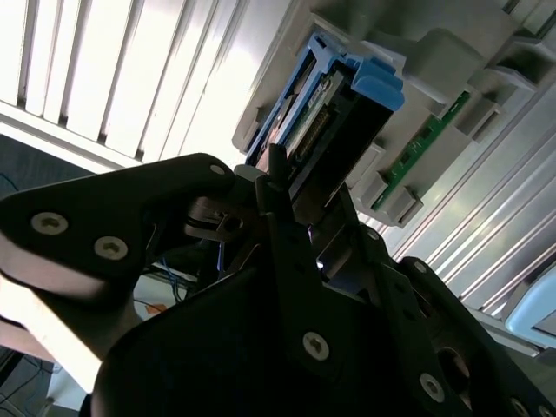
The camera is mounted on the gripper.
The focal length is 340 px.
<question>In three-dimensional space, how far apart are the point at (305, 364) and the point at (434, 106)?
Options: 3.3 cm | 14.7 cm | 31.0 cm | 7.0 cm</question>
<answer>31.0 cm</answer>
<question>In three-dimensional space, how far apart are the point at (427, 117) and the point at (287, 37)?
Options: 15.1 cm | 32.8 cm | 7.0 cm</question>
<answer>15.1 cm</answer>
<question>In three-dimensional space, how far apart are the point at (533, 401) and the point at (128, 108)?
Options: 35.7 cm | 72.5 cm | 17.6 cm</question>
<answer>35.7 cm</answer>
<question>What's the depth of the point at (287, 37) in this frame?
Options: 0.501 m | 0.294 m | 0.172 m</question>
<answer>0.294 m</answer>
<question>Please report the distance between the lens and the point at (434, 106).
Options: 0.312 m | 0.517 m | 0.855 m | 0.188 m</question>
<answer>0.312 m</answer>
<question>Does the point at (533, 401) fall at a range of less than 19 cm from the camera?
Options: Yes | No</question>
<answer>Yes</answer>
